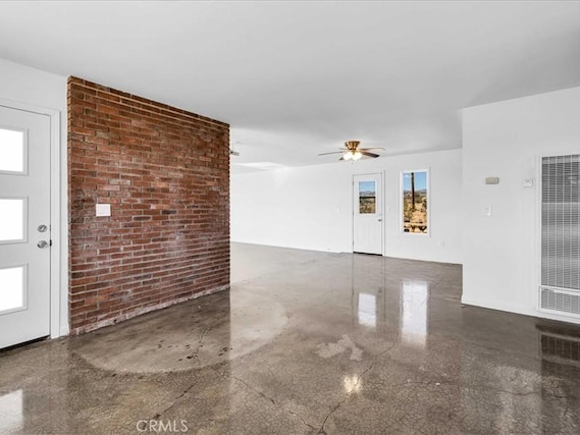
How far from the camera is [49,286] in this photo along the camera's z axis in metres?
3.05

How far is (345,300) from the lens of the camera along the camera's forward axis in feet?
14.1

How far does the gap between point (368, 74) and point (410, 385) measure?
271cm

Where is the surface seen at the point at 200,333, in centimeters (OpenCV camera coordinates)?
(-89, 116, 316)

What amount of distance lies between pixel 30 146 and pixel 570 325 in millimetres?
5638

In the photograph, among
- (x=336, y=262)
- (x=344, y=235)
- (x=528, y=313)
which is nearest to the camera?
(x=528, y=313)

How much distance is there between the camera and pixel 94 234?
3294 mm

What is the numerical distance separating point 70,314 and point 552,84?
17.8ft

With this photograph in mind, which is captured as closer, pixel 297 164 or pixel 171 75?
pixel 171 75

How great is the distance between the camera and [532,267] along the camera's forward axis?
11.9ft

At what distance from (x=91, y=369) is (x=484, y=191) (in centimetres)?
449

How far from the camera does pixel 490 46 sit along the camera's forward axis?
2.57 metres

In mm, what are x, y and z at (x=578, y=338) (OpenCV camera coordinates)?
(2732, 1149, 3010)

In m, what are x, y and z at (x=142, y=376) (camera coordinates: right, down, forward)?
(-1.10, 1.18, 2.36)

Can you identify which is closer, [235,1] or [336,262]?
[235,1]

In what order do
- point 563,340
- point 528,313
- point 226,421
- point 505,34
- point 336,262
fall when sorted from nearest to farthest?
point 226,421
point 505,34
point 563,340
point 528,313
point 336,262

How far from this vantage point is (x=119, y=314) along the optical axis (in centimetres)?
351

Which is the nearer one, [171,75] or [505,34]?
[505,34]

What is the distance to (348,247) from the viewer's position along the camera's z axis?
849 cm

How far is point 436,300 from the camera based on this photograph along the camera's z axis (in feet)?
14.0

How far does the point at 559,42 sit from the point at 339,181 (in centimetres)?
611

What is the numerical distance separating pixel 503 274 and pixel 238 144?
15.7 feet

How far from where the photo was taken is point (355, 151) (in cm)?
577
